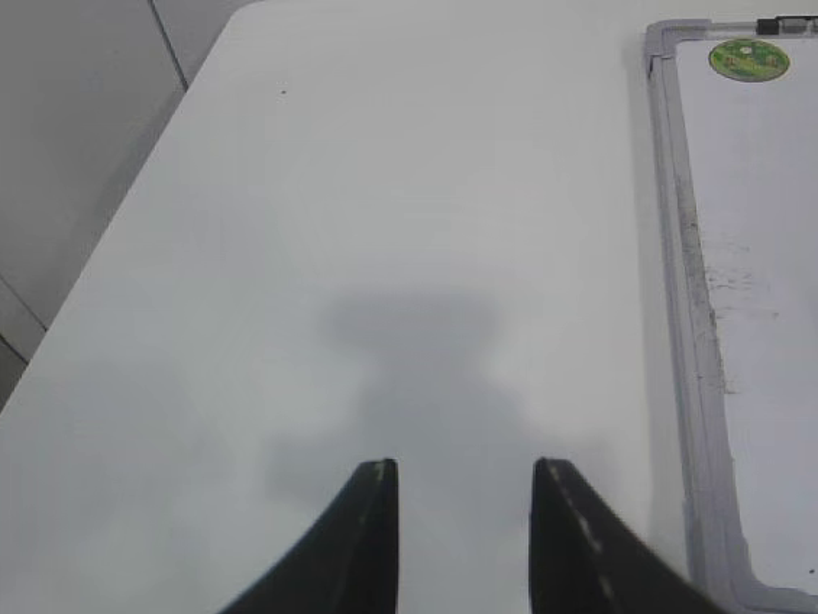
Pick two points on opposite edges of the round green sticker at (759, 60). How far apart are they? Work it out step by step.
Physical size ~ 5.4 cm
Opposite edges: (710, 60), (789, 60)
Size in pixels = 789 - 710 = 79 px
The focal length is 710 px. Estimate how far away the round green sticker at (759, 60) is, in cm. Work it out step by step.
Distance from the camera = focal length * physical size / size in pixels = 710 * 5.4 / 79 = 48.5 cm
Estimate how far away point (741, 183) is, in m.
0.440
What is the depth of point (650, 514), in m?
0.320
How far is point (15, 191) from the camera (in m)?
0.502
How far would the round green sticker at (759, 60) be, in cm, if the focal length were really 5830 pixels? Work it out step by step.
Distance from the camera = focal length * physical size / size in pixels = 5830 * 5.4 / 79 = 398.5 cm
